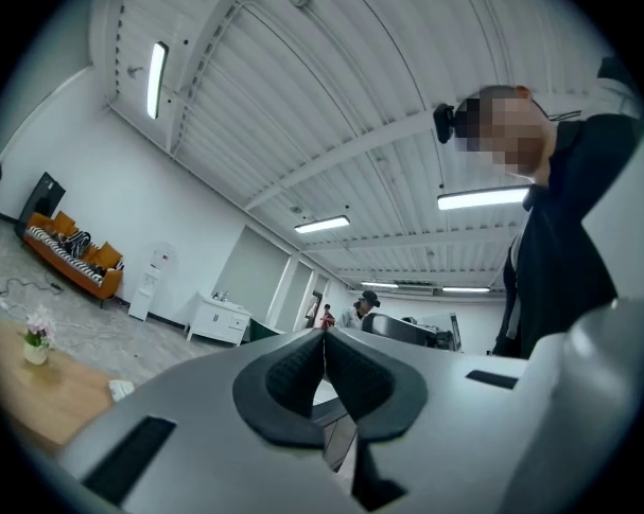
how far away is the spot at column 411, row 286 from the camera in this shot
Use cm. about 425 cm
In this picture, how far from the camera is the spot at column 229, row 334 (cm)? about 256 cm
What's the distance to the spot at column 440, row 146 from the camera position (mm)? about 1199 mm
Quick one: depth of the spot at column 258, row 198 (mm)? about 2731 mm
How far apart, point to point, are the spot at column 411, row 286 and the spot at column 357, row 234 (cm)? about 251 cm
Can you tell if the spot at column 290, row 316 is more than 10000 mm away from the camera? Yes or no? no
